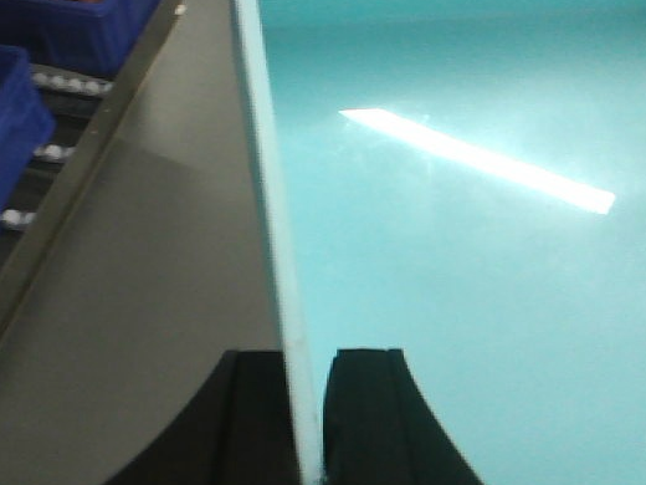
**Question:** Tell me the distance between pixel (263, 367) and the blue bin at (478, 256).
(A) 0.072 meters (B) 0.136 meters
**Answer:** B

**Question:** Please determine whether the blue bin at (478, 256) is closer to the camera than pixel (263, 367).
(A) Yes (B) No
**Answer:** B

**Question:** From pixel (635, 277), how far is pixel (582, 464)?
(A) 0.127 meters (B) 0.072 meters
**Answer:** B

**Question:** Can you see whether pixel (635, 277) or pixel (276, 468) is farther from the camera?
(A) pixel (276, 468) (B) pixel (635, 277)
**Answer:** B

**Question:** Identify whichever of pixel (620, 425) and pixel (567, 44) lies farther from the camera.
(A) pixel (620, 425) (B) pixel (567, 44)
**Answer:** B

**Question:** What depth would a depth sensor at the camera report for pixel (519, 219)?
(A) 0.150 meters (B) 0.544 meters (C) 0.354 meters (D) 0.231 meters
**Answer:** D

